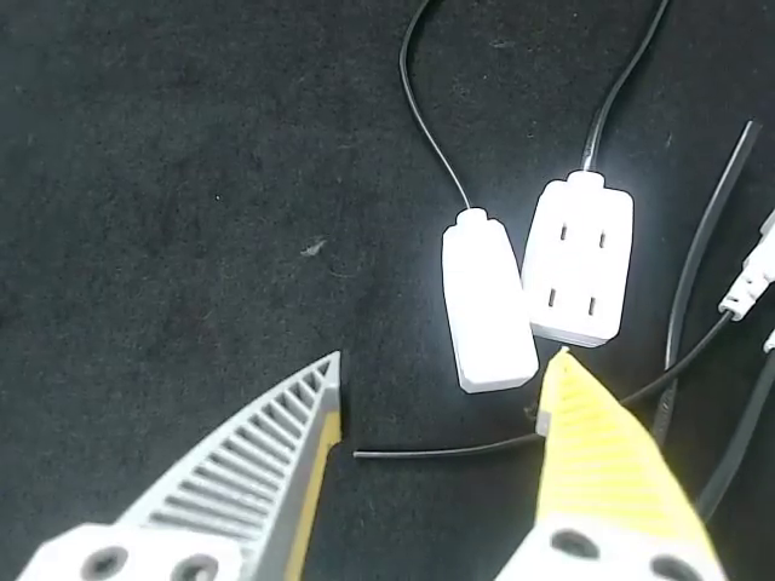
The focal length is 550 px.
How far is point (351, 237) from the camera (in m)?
0.188
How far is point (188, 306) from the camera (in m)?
0.186
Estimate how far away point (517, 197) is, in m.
0.188
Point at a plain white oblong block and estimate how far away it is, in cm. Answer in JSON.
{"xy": [497, 357], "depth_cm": 14.9}
